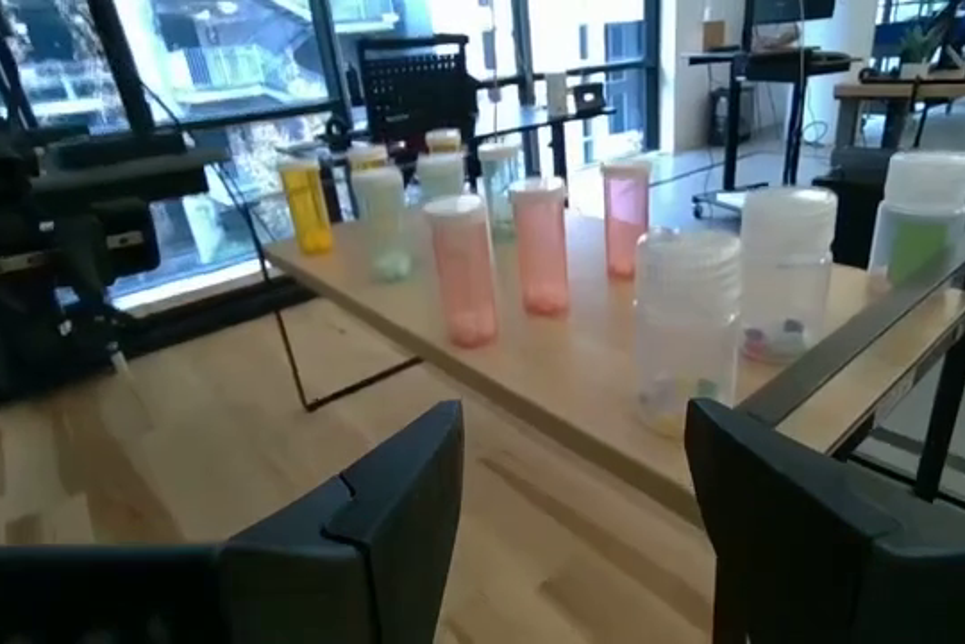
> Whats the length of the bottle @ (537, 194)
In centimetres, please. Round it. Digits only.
6
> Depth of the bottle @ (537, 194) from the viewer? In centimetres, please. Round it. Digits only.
25
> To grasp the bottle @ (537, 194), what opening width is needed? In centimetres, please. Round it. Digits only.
2
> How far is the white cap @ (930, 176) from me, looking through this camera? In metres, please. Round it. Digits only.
0.24
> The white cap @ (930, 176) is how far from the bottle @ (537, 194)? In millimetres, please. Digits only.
167
